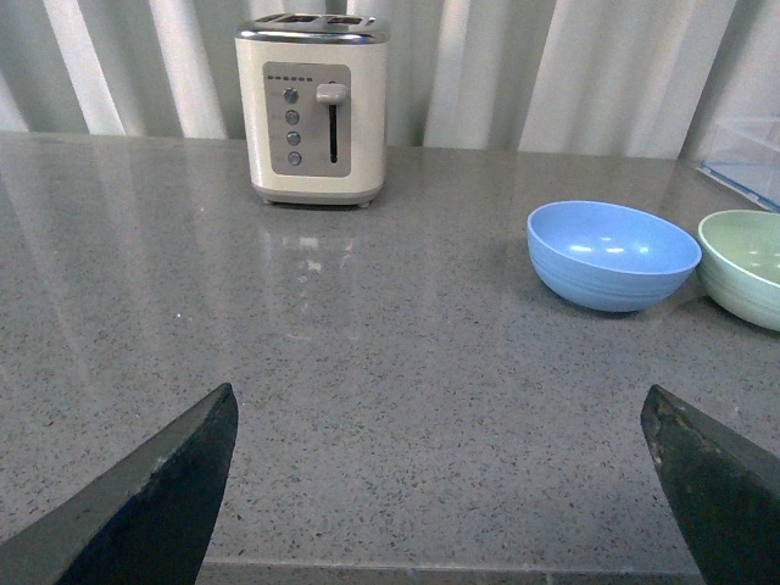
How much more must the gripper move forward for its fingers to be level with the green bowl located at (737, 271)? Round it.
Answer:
0.25 m
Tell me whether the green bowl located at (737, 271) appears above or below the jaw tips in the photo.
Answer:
Above
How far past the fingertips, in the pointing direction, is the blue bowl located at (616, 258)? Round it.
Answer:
0.32 m
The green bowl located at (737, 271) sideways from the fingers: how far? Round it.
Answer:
Right: 0.26 m
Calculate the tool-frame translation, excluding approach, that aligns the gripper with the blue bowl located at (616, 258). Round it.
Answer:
Right: 0.20 m / down: 0.12 m
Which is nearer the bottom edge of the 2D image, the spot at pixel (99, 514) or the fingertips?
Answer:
The spot at pixel (99, 514)
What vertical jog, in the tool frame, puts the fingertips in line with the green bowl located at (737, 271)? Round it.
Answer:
Down: 0.09 m
